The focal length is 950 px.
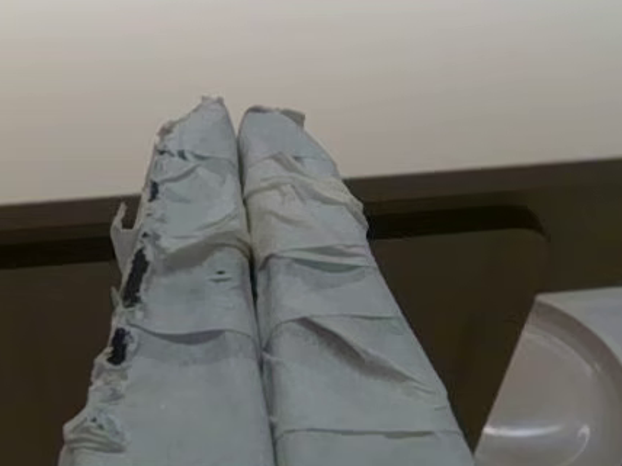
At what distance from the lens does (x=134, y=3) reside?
1.633 ft

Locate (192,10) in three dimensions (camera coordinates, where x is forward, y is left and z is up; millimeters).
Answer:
(498, 64, 118)

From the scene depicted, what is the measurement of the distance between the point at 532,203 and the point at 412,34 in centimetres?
11.0

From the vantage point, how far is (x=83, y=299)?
0.424 m

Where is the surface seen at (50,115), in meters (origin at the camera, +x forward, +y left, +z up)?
(0.423, 0.120, 0.054)

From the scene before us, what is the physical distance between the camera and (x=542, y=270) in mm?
481

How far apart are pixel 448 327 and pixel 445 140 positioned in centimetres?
10.8

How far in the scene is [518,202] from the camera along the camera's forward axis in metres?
0.453

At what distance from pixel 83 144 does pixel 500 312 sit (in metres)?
0.226

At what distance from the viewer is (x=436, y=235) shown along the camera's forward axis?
446mm

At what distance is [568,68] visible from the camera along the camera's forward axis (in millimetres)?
488

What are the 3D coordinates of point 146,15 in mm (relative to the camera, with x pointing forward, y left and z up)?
(489, 87, 115)

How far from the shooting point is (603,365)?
2.864 feet

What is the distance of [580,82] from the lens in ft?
1.576

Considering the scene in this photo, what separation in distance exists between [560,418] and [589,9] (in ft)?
1.378

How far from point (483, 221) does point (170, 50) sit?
171 mm

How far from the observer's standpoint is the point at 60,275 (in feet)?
1.340
